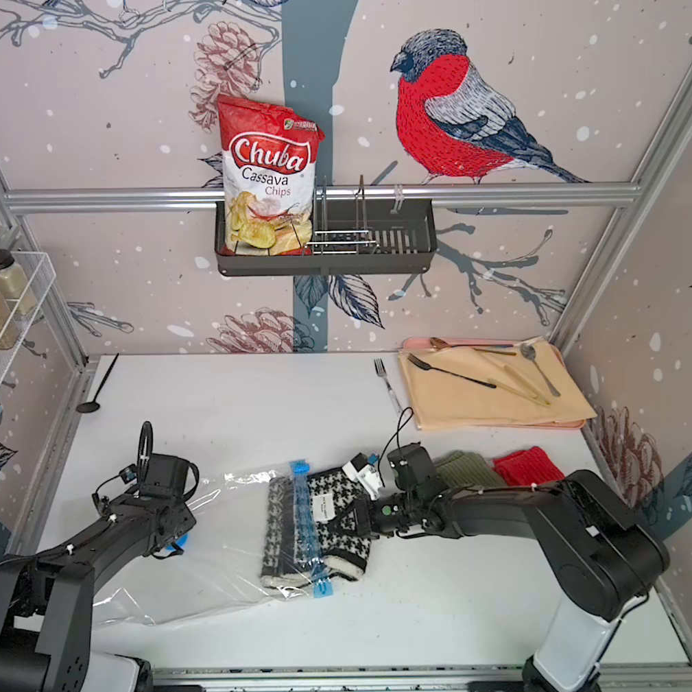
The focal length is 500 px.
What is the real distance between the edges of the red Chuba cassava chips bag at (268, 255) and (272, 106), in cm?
23.3
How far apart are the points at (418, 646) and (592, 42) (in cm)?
101.5
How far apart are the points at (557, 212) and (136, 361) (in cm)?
99.7
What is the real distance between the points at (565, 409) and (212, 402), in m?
0.795
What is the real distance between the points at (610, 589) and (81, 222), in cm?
106.4
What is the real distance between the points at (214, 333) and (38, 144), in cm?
52.8
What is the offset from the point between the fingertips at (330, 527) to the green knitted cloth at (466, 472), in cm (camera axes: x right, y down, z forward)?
27.0, -9.0, 6.4
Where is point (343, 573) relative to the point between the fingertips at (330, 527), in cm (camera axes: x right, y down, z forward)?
1.7, 5.4, -7.9
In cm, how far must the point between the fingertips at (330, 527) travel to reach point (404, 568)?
15.1
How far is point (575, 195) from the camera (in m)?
0.974
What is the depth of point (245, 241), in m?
0.890
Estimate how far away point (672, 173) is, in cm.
89.6
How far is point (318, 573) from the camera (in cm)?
84.0
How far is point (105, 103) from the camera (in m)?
0.835
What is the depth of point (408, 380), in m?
1.172
